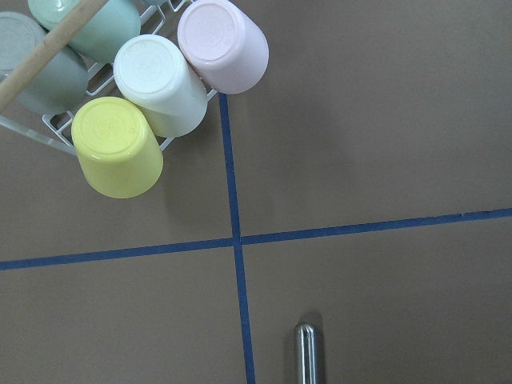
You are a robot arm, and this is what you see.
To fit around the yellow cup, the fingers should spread 6 cm.
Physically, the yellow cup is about 9 cm in length.
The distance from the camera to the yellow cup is 29 cm.
